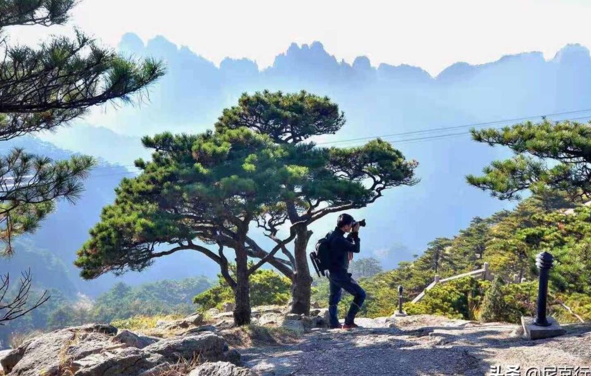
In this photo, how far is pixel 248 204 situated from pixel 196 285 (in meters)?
70.9

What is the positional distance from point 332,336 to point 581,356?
11.5 ft

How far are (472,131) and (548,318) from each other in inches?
115

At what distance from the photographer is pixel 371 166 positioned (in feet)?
35.4

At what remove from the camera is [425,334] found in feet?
20.4

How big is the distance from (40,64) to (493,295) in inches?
410

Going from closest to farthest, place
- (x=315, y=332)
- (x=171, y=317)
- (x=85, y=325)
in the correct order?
1. (x=85, y=325)
2. (x=315, y=332)
3. (x=171, y=317)

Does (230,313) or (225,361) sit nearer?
(225,361)

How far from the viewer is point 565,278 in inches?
255

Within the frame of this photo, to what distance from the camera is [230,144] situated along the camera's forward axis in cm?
855

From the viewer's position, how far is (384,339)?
228 inches

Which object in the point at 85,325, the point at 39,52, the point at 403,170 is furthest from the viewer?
the point at 403,170

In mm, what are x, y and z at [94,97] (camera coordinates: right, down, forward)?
(-2138, -968, 4503)

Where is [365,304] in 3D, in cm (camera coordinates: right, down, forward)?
(442, 738, 2648)

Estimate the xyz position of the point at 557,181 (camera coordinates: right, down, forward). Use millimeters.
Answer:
(3572, -91, 5682)

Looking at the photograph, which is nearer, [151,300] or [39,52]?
[39,52]

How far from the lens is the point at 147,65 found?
14.7ft

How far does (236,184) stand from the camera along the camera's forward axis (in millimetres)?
7077

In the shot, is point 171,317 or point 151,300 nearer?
point 171,317

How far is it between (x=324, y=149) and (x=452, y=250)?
24.4m

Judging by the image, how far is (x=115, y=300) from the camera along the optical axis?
63457 mm

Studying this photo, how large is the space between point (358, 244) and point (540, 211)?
24611 millimetres

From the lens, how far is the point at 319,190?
28.9 ft
